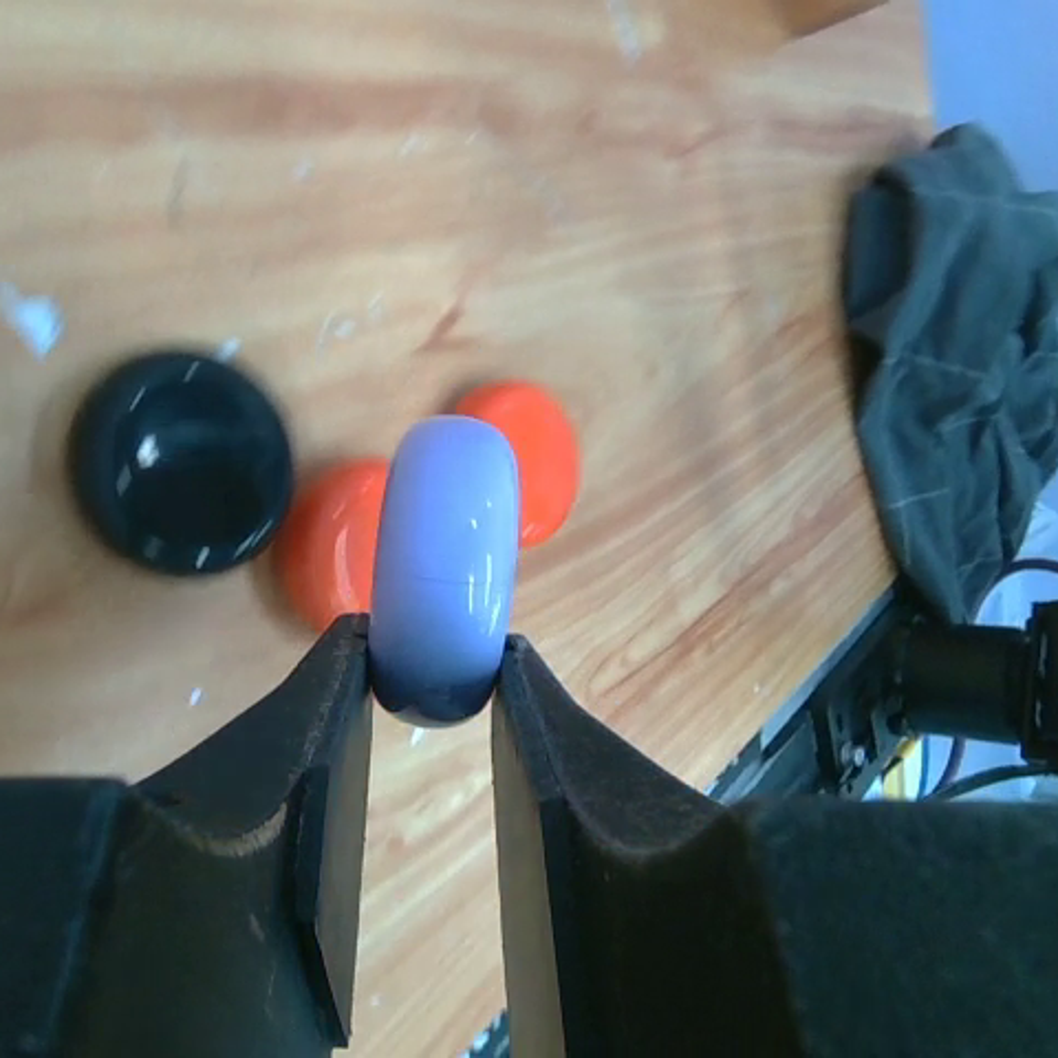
Input: Is the black case seen at column 181, row 463 slimmer than 0.058 m?
(A) No
(B) Yes
Output: B
Input: Which is it in the photo: is the lilac case seen at column 448, row 554 to the left or to the right of the black case seen at column 181, row 463?
(A) left
(B) right
Output: B
Input: Would getting the black case seen at column 181, row 463 to the lilac case seen at column 448, row 554 involve moving it closer to the camera or farther from the camera?
(A) farther
(B) closer
Output: B
